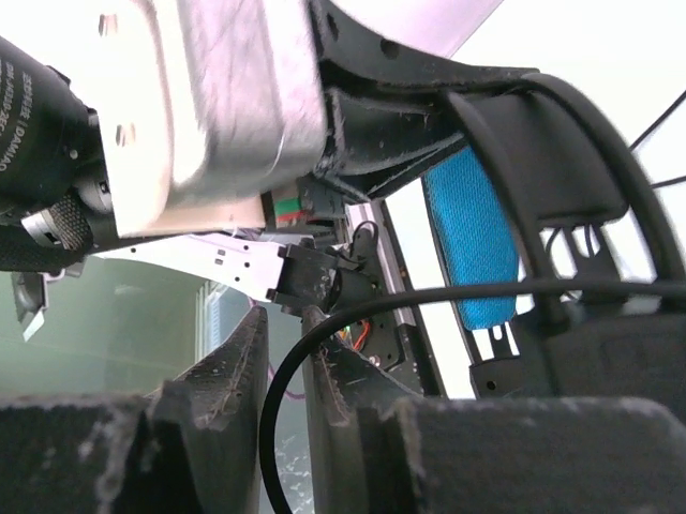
I need the distance from the fingertips to the blue padding @ (471, 241). In millimetres, please.
117mm
